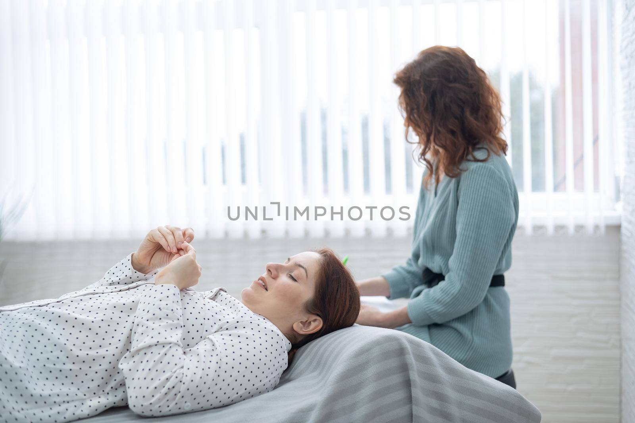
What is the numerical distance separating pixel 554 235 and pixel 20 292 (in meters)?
2.98

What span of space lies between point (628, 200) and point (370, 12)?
1.52 metres

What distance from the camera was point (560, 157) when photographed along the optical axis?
8.95 ft

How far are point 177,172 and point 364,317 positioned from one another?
5.35 ft

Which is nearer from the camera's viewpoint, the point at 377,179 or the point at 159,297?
the point at 159,297

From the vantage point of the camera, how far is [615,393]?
2693 mm

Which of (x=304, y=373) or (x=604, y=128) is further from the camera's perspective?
(x=604, y=128)

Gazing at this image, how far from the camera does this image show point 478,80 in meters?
1.67

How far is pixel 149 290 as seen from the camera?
1244mm

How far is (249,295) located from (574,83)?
2.09 metres

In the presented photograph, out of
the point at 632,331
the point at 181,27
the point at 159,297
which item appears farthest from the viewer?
the point at 181,27

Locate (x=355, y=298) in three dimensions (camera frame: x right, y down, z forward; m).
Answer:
(0.10, 0.24, 1.48)

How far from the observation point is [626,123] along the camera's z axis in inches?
98.0

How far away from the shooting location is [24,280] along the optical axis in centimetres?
312

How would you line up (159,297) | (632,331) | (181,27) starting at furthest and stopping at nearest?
(181,27) > (632,331) > (159,297)

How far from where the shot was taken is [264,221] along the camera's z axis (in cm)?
290

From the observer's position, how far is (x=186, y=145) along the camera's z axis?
2.93m

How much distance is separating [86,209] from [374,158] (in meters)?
1.64

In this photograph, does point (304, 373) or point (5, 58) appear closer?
point (304, 373)

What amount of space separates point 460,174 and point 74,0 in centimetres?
246

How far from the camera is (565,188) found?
272cm

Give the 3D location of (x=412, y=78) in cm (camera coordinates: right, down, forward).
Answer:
(30, -42, 170)

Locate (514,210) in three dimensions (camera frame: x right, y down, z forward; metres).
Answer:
(0.59, 0.00, 1.61)
